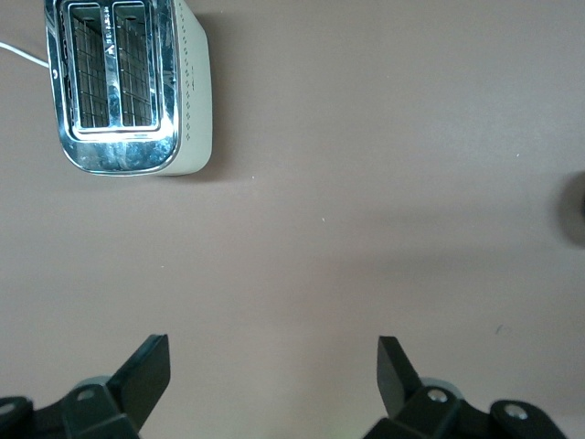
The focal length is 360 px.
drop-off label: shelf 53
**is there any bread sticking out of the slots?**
no, none sticking out

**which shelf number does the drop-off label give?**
the label says shelf 53.

**Report the depth value at the toaster at 127,87. Give it in mm. Digits only.**
435

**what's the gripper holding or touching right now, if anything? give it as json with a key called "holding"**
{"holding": null}

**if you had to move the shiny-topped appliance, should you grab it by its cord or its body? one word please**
body

**What is the Euclidean distance between the surface at 101,91 and the toaster at 127,87 in mm? Digits only.**
48

**In this picture, how far from the camera is the surface at 101,91 in mm? Digits only.**
456

